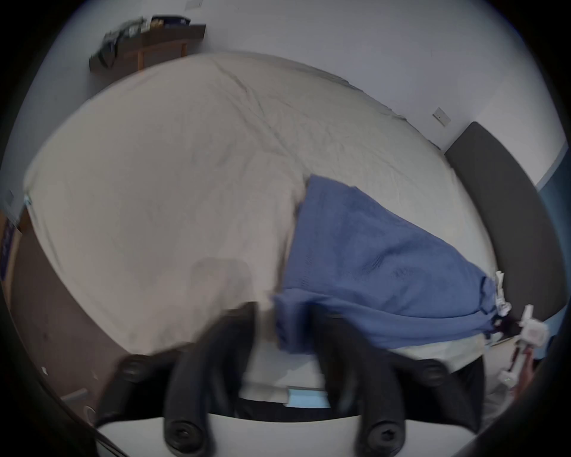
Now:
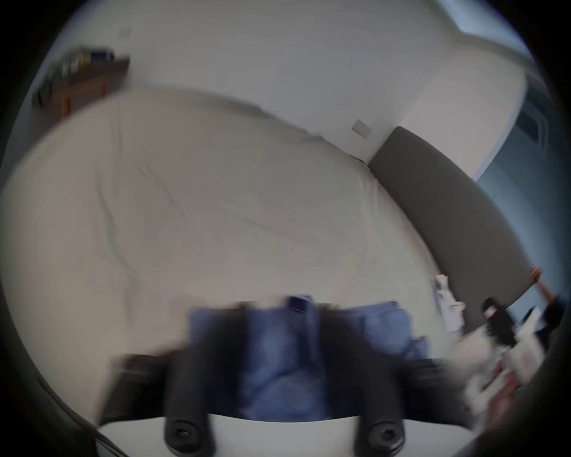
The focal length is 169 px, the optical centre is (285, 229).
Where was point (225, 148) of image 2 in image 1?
[341, 107]
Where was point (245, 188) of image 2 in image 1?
[371, 142]
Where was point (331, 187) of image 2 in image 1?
[424, 163]
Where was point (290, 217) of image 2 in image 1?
[407, 174]
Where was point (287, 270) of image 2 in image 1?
[415, 212]
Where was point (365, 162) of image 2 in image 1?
[442, 150]
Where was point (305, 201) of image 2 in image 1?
[412, 166]
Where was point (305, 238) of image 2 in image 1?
[420, 193]
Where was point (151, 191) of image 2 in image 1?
[297, 120]
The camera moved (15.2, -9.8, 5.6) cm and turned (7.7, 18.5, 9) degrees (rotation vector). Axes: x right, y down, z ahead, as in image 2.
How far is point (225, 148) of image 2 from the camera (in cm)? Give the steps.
In image 1: (341, 107)
Lens distortion: too large to triangulate
Depth ~ 46.1 cm
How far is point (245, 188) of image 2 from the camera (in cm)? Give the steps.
In image 1: (371, 142)
Lens distortion: too large to triangulate
Depth ~ 38.3 cm
